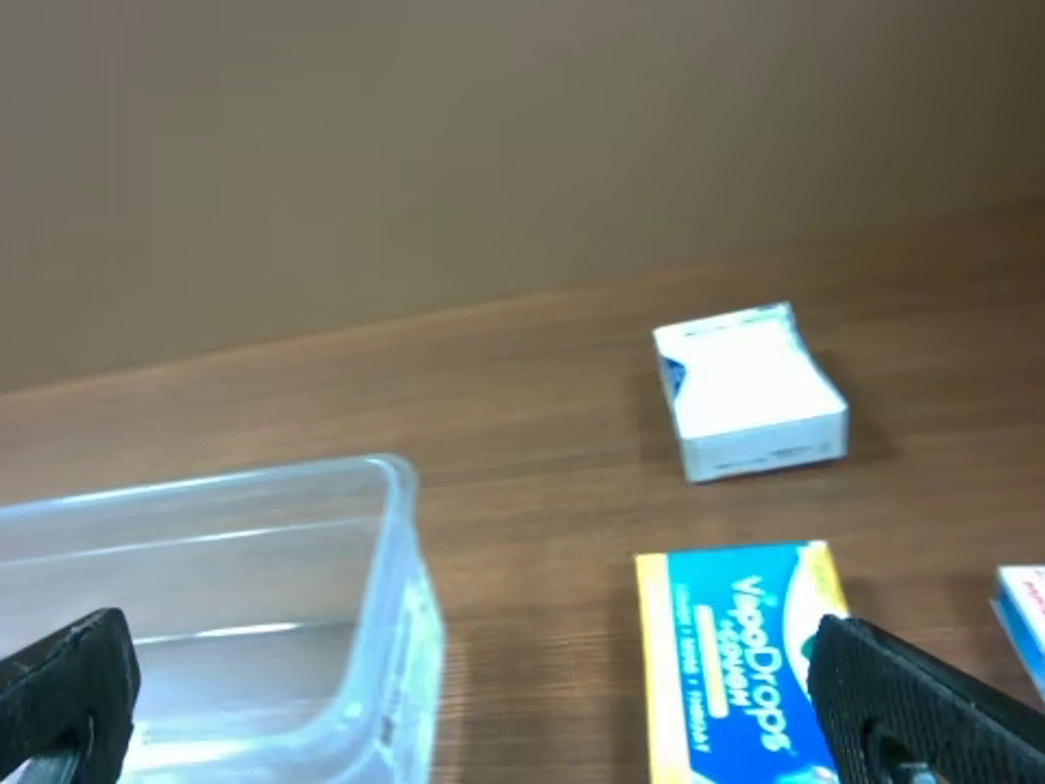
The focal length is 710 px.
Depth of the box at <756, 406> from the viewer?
14.5 inches.

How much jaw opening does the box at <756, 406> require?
3.1 inches.

